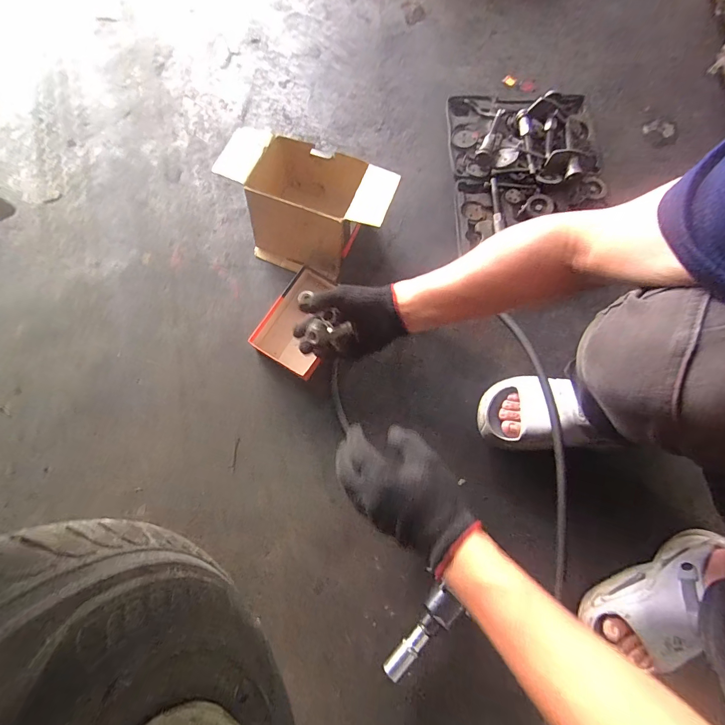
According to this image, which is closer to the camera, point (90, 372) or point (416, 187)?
point (90, 372)

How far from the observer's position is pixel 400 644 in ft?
1.839

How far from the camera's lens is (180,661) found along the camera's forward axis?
24.2 cm

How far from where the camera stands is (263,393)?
662 mm

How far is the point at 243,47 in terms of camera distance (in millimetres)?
922

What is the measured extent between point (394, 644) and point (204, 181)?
3.117 feet

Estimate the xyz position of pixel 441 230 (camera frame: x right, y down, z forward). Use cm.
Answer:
(16.0, -26.8, 74.2)

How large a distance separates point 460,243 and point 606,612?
2.215ft

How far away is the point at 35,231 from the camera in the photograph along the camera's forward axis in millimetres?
784

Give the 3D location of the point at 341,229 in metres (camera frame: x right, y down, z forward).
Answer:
(-0.036, -0.229, 0.626)

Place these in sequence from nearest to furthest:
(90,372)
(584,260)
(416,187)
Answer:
1. (584,260)
2. (90,372)
3. (416,187)

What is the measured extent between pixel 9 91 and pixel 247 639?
4.465 feet

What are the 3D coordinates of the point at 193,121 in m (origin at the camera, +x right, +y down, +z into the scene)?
(-0.391, -0.558, 0.843)

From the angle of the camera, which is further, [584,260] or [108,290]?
[108,290]

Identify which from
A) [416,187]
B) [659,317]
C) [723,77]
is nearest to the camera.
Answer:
[659,317]

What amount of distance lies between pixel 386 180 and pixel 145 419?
60.8cm

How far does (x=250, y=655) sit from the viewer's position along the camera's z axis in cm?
33.4

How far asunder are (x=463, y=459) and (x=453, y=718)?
15.52 inches

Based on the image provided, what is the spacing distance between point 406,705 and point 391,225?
2.765 ft

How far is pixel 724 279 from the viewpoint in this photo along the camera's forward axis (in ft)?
0.755

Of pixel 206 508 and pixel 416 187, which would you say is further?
pixel 416 187

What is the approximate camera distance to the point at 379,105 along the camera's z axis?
86.6 cm

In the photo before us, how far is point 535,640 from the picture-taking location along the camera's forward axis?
291 millimetres
